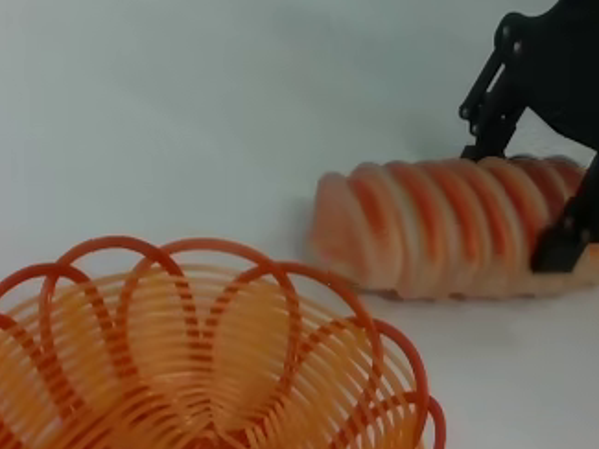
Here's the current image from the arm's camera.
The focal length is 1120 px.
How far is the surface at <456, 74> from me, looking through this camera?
I'd say 58 cm.

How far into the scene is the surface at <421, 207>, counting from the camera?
Maybe 40 cm.

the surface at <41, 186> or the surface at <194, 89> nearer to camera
The closer one is the surface at <41, 186>.

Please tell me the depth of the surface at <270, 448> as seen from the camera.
32 cm.

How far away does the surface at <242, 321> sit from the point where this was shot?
Somewhere near 34 cm.

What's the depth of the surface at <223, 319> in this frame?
34 cm from the camera.

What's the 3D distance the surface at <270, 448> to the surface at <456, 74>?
Roughly 31 cm in a straight line.

